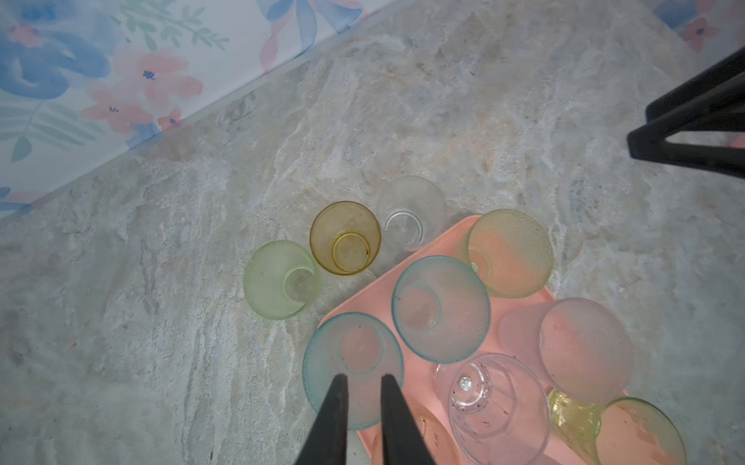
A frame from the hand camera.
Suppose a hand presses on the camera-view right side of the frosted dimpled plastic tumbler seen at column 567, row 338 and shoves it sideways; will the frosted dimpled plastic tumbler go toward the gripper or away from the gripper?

Toward the gripper.

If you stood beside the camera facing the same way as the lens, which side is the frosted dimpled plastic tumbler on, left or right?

Right.

